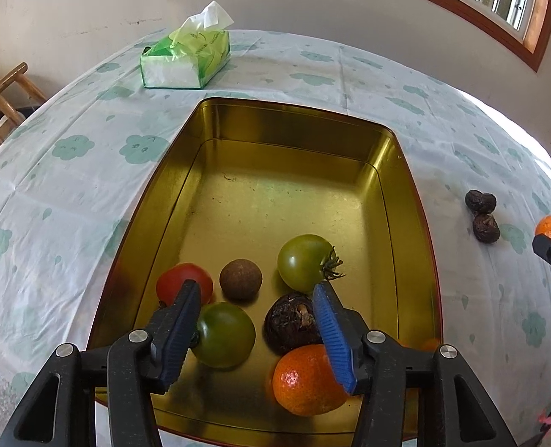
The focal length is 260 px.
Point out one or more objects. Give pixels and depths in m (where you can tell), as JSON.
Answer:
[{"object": "larger green tomato", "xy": [306, 263], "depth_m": 0.146}, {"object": "gold tin", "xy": [297, 135], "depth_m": 0.229}, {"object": "red tomato", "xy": [179, 279]}, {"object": "small brown round fruit", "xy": [241, 279], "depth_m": 0.147}]

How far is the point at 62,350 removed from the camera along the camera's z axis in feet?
0.186

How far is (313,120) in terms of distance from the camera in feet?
0.702

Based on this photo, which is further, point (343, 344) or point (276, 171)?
point (276, 171)

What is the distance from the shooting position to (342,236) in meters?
0.196

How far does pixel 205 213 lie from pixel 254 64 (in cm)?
30.5

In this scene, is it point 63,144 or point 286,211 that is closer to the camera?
point 286,211

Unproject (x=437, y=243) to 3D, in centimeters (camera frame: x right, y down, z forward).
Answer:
(14.9, 1.9, 20.4)

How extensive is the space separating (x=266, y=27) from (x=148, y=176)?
0.866 meters

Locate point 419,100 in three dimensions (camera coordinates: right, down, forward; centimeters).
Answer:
(26.6, -22.0, 38.2)

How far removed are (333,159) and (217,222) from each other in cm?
12.9

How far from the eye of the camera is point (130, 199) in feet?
0.633

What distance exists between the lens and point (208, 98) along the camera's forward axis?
198 millimetres

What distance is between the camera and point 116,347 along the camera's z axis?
65 millimetres

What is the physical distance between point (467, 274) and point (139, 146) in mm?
342

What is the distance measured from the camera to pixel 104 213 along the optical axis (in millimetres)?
182

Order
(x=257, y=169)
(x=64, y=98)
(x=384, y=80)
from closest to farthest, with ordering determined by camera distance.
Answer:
(x=257, y=169)
(x=64, y=98)
(x=384, y=80)

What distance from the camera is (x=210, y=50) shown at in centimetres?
29.2
